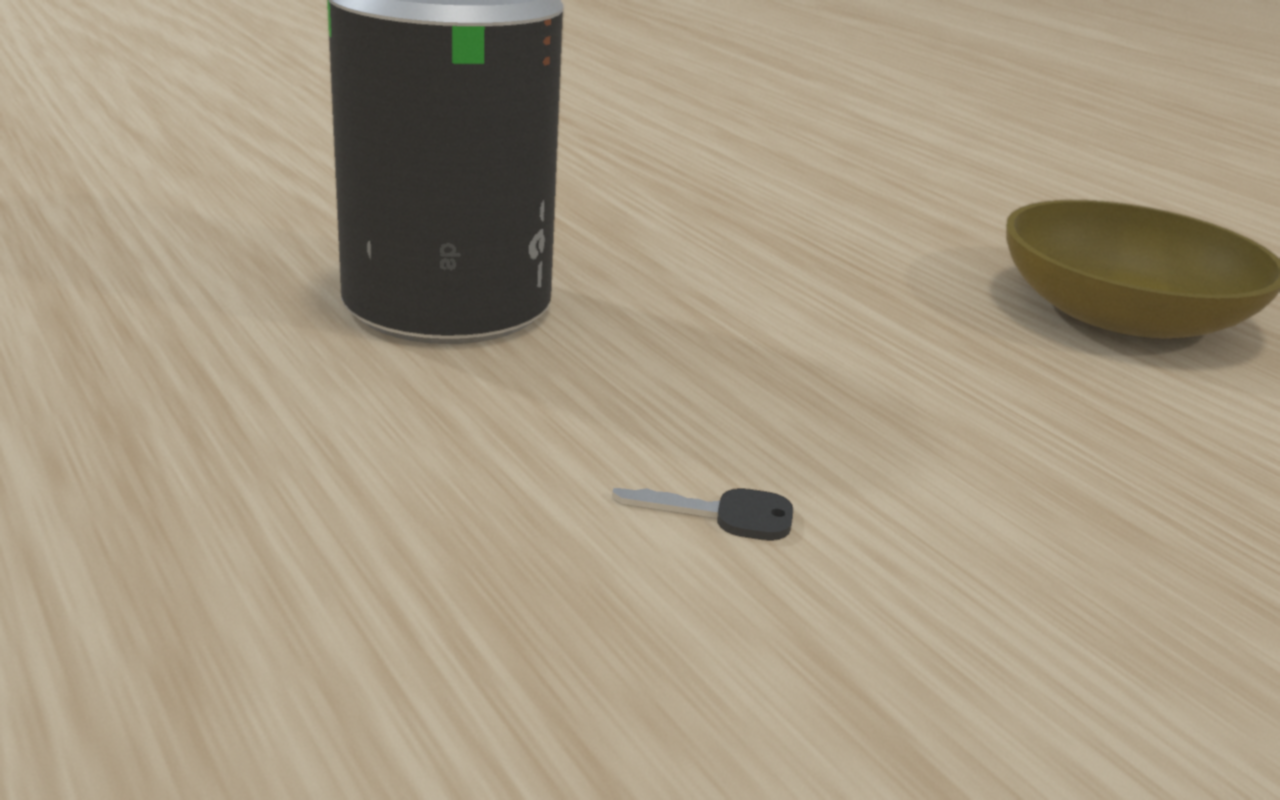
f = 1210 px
The depth at the surface at (386, 247) is 38.7 centimetres.
From the look of it, the surface at (353, 2) is 35.9 centimetres from the camera.
Looking through the camera, the bowl @ (1140, 261) is about 49.8 centimetres away.
